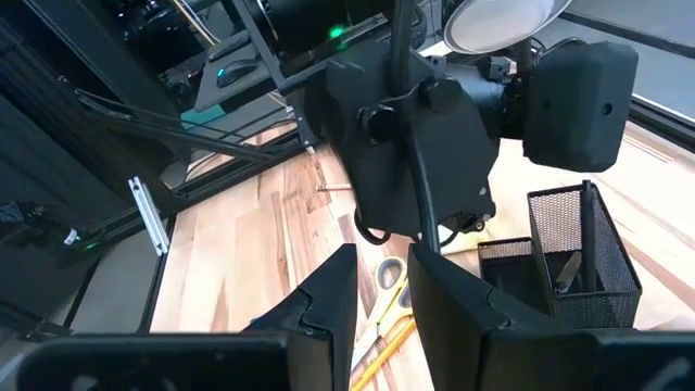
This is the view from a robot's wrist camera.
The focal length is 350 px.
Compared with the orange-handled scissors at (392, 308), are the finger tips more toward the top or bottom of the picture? top
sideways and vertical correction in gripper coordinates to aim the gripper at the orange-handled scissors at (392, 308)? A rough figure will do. right 3 centimeters and down 20 centimeters
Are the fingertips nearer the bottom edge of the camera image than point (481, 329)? no
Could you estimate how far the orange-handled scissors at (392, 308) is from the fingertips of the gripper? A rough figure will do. 30 centimeters
